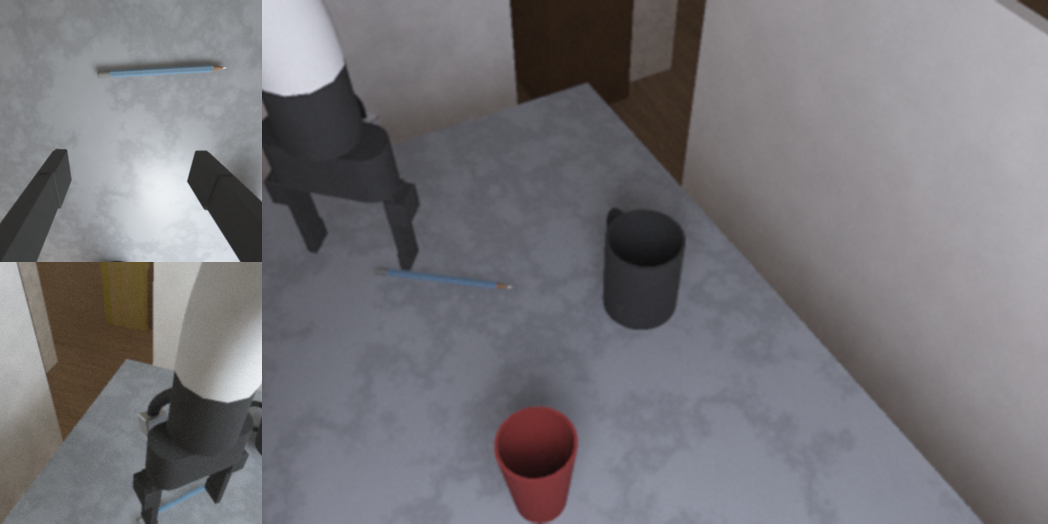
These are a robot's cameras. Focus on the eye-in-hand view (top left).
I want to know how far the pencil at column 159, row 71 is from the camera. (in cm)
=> Along the camera's viewing axis, the pencil at column 159, row 71 is 17.4 centimeters out.
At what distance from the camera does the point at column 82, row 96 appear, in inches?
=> The z-distance from the camera to the point at column 82, row 96 is 7.2 inches.
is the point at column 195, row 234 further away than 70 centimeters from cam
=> No
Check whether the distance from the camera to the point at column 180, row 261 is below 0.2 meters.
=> No
